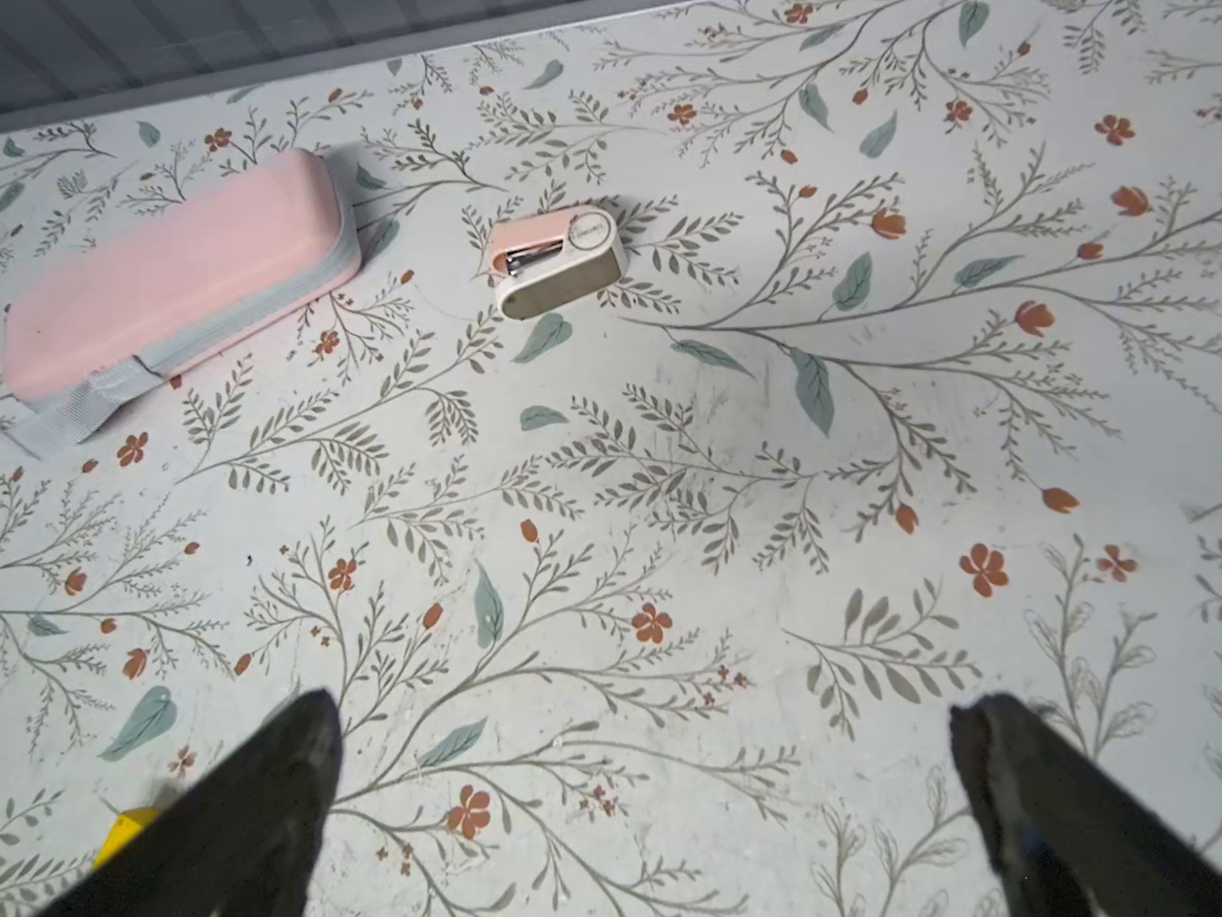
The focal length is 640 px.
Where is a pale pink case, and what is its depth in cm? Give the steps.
Position in the image: (181, 277)
Edges: (130, 229), (207, 358)
Apparent size = sqrt((207 - 130)**2 + (358 - 229)**2) = 150 px
True size ~ 7.2 cm
Depth = focal length * true size / apparent size = 640 * 7.2 / 150 = 30.7 cm
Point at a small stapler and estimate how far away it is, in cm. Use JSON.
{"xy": [558, 262], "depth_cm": 29.4}
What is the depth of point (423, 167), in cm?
36.8
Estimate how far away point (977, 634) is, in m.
0.232
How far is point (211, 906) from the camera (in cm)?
7.0
